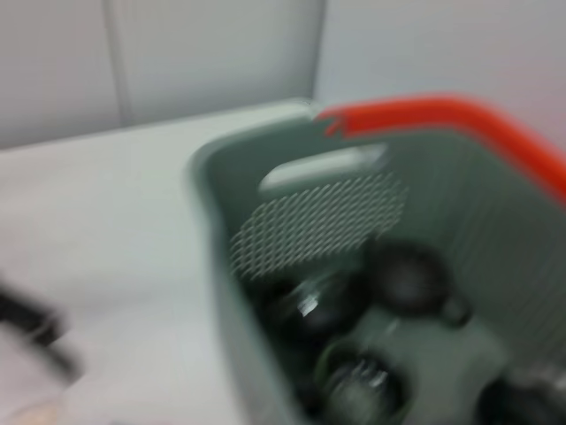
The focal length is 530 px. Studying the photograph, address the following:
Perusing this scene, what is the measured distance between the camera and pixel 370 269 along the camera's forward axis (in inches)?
19.68

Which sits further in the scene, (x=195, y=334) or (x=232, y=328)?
(x=195, y=334)

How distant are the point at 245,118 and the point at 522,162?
1.280ft

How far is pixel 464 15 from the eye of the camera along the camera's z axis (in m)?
0.468

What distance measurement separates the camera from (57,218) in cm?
55.5

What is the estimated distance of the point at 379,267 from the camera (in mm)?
493

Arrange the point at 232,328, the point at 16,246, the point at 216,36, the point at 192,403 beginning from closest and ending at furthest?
the point at 232,328 < the point at 192,403 < the point at 16,246 < the point at 216,36

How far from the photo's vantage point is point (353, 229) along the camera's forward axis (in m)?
0.507

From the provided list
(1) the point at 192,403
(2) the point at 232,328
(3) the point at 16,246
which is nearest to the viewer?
(2) the point at 232,328

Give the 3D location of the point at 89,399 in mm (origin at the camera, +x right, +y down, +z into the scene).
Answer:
(-158, 147, 429)

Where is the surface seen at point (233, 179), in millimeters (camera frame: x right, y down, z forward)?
(-40, -26, 386)

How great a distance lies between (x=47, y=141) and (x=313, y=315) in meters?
0.412

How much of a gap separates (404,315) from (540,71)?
23.4 cm

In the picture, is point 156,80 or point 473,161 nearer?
point 473,161

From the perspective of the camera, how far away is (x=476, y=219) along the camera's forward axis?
1.524 feet

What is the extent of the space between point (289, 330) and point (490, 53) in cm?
29.0

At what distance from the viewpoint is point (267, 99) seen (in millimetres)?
754

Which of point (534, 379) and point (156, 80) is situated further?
point (156, 80)

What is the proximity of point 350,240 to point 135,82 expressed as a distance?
336 mm

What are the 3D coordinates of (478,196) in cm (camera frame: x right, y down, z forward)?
(15.9, -1.6, 45.3)

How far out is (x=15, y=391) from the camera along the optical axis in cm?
42.8

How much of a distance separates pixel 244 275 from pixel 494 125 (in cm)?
24.2

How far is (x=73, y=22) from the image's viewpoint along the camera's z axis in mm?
574
